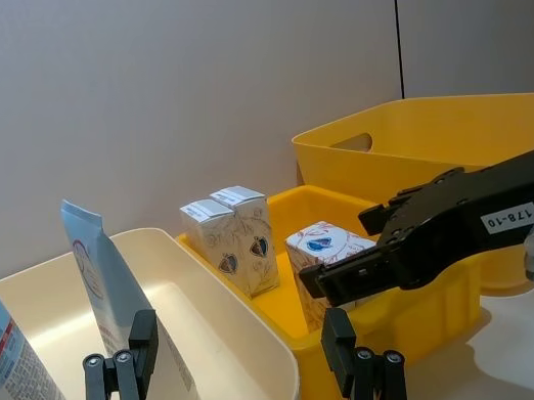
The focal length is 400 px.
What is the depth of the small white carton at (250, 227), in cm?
41.1
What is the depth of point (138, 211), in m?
0.47
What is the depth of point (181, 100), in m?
0.46
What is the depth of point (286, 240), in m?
0.29
